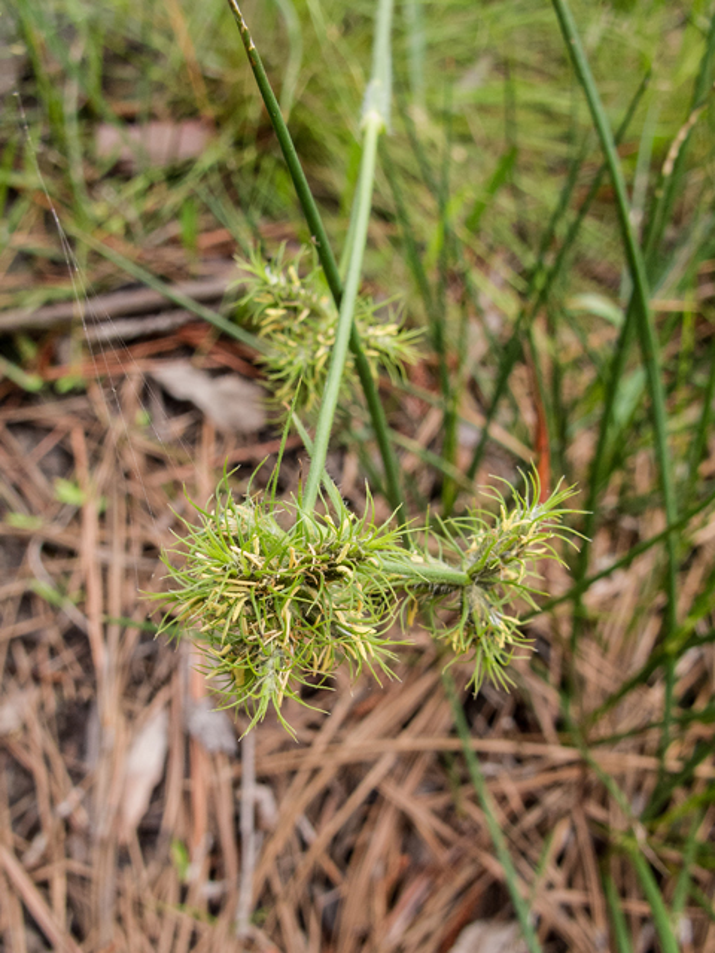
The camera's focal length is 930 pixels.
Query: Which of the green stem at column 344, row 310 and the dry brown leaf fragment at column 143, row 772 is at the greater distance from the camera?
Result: The dry brown leaf fragment.
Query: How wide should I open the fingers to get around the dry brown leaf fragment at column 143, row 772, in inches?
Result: 0.3 inches.
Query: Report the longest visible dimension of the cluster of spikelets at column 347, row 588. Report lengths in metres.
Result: 0.045 metres.
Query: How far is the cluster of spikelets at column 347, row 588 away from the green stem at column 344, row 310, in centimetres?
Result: 3.7 centimetres.
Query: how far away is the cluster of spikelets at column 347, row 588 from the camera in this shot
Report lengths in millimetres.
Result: 102 millimetres.
